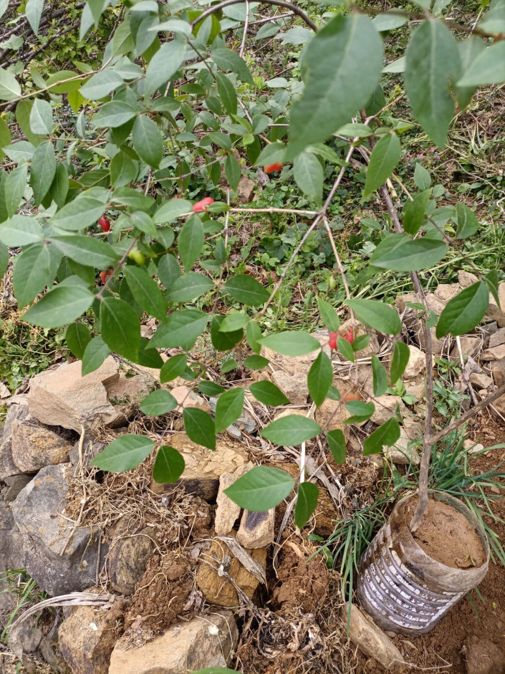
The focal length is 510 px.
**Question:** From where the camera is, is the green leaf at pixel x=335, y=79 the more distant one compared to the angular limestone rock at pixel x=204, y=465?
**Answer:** No

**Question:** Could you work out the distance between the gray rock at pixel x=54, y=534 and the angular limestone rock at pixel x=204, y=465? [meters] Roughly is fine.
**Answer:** 0.25 meters

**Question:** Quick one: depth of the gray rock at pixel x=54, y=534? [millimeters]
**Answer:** 775 millimeters

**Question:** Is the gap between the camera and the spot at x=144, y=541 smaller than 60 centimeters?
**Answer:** No

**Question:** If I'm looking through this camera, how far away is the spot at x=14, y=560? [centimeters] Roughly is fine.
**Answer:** 87 centimeters

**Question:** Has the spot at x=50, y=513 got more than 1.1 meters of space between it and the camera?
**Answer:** No

